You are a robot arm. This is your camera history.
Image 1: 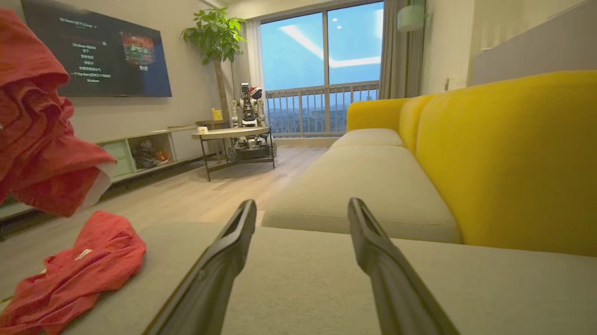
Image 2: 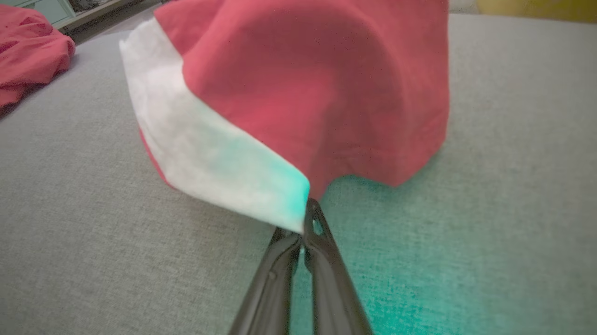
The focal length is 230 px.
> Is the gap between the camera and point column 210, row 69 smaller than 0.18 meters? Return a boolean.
True
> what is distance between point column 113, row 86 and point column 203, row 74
0.23 meters
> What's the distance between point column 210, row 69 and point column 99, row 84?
0.25 meters
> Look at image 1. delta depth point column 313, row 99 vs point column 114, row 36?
1.86 meters
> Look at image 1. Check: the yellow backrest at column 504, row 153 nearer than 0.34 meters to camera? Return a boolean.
False
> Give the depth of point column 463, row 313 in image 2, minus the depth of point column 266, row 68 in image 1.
-4.04 meters
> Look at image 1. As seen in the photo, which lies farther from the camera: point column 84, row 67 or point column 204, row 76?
Point column 204, row 76
